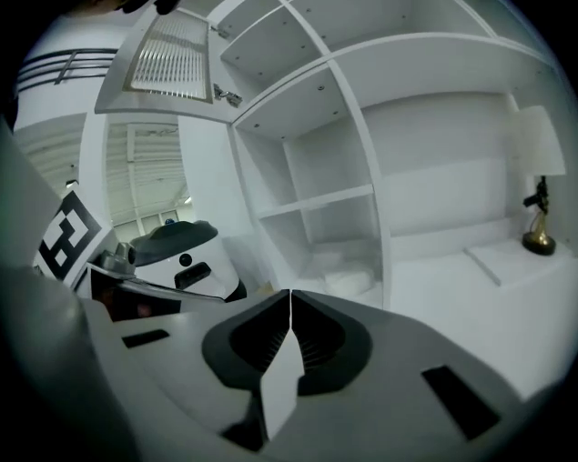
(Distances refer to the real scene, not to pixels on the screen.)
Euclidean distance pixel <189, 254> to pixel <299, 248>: 45 cm
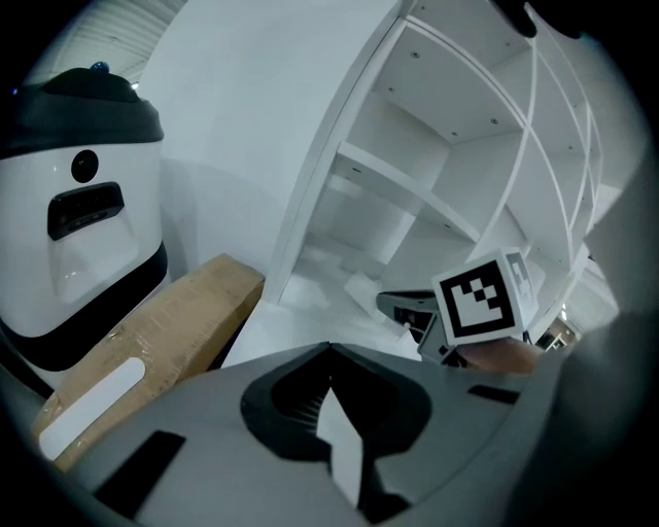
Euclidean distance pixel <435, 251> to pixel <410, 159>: 26 cm
